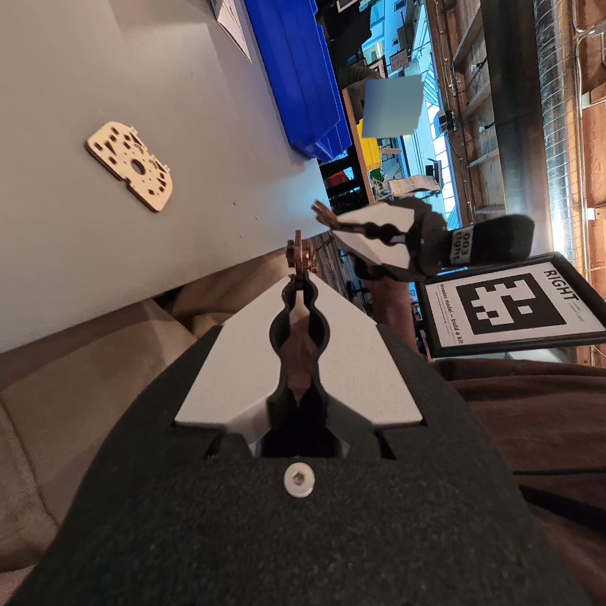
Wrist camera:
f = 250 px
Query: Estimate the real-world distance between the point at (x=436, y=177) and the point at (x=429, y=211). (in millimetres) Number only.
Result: 2759
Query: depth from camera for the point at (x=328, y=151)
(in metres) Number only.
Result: 0.616
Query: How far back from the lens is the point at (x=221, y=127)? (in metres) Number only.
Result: 0.265
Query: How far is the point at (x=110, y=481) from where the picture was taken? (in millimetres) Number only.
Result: 53
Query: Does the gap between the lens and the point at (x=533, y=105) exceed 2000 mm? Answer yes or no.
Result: yes
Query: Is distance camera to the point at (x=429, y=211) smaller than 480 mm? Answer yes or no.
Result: yes
